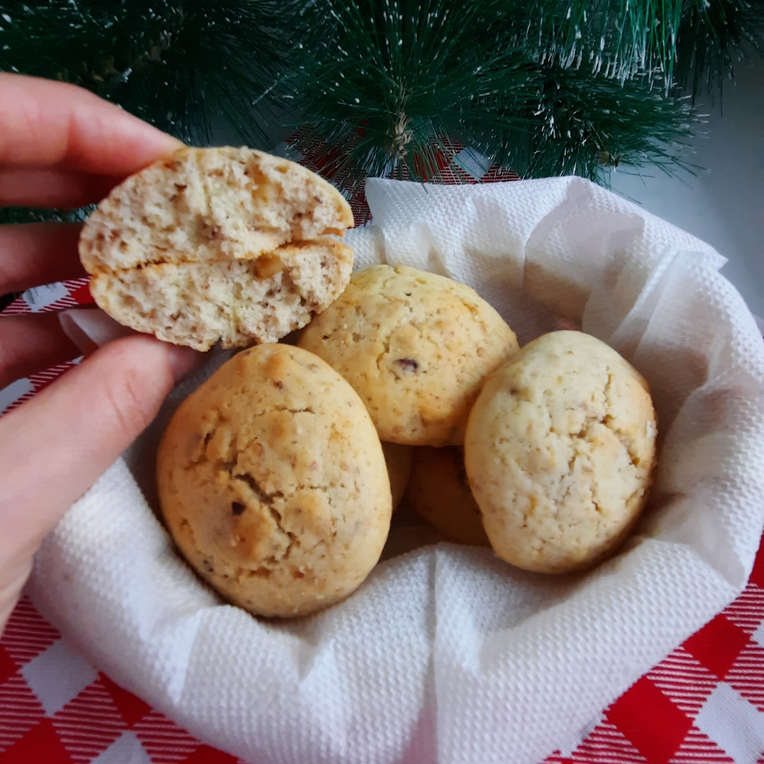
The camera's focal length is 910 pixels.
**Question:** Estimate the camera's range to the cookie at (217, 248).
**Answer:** About 18.6 centimeters.

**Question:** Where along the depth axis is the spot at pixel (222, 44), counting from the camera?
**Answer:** Close to 22.4 centimeters.

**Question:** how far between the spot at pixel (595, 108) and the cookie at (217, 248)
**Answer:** It comes to 12.7 centimeters.

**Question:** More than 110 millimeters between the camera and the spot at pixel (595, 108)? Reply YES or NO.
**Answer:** YES.

